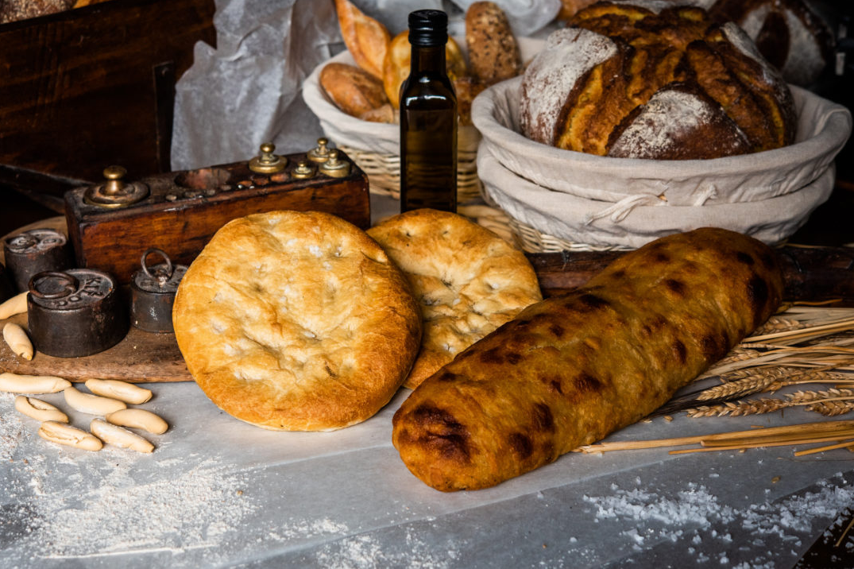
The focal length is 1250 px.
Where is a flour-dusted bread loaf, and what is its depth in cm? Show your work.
Pixel: (587, 358)
Edge pixels: (404, 460), (773, 257)
Apparent span = √((773 − 404)² + (460 − 257)²) = 421 px
Actual span ≈ 30.4 cm
Depth = focal length × actual span / apparent span = 1250 × 30.4 / 421 = 90.3 cm
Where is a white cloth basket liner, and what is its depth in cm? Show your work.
Pixel: (643, 219)
Edge pixels: (485, 193), (823, 202)
Apparent span = √((823 − 485)² + (202 − 193)²) = 338 px
Actual span ≈ 28.6 cm
Depth = focal length × actual span / apparent span = 1250 × 28.6 / 338 = 105.8 cm
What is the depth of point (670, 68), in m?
1.075
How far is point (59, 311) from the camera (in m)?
0.976
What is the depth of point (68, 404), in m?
0.959
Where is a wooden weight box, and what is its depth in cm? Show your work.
Pixel: (204, 205)
Edge pixels: (67, 231), (361, 173)
Apparent span = √((361 − 67)² + (231 − 173)²) = 300 px
Actual span ≈ 25.7 cm
Depth = focal length × actual span / apparent span = 1250 × 25.7 / 300 = 107.1 cm
